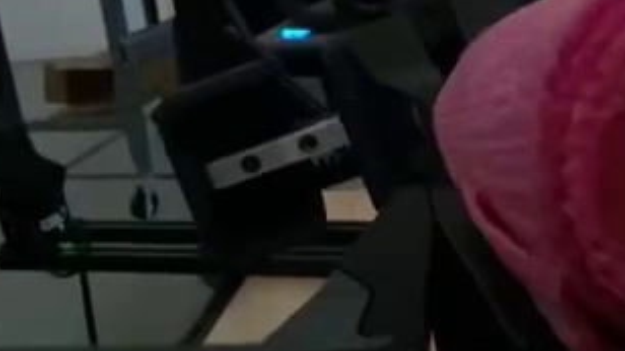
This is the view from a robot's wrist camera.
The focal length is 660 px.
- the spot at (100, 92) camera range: 2665 mm.
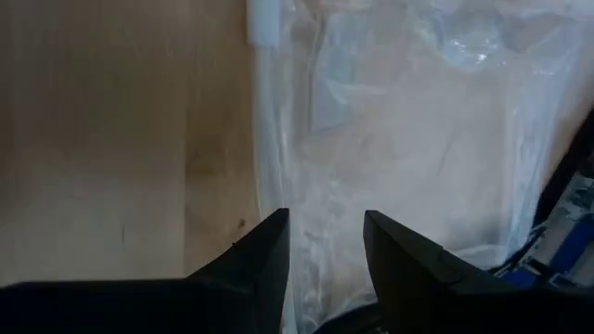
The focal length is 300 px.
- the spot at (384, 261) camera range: 86 mm.
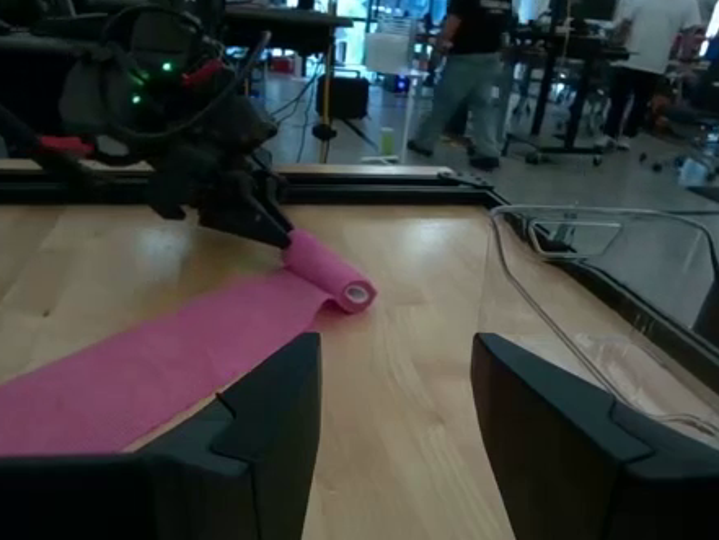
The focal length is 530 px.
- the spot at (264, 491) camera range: 63 mm.
